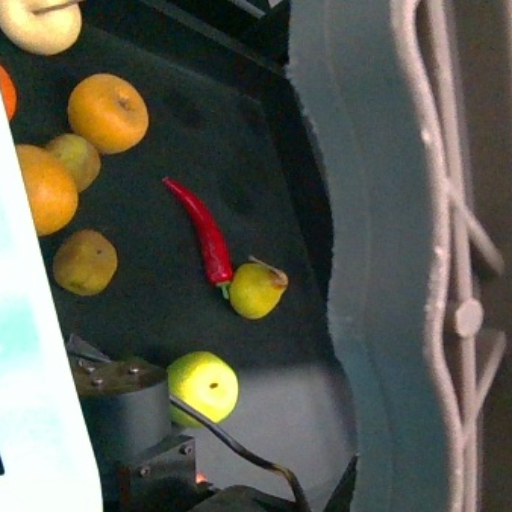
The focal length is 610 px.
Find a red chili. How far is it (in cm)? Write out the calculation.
Pixel: (215, 252)
Edge pixels: (180, 183), (228, 285)
Size in the image = sqrt((228 - 180)**2 + (285 - 183)**2) = 113 px
Actual size ~ 13.5 cm
Depth = focal length * actual size / size in the image = 610 * 13.5 / 113 = 72.9 cm
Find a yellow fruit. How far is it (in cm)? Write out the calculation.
Pixel: (84, 264)
Edge pixels: (71, 291), (100, 233)
Size in the image = sqrt((100 - 71)**2 + (291 - 233)**2) = 65 px
Actual size ~ 6.1 cm
Depth = focal length * actual size / size in the image = 610 * 6.1 / 65 = 57.2 cm
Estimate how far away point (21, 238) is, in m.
0.20
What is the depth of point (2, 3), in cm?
56.8
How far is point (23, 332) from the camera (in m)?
0.20
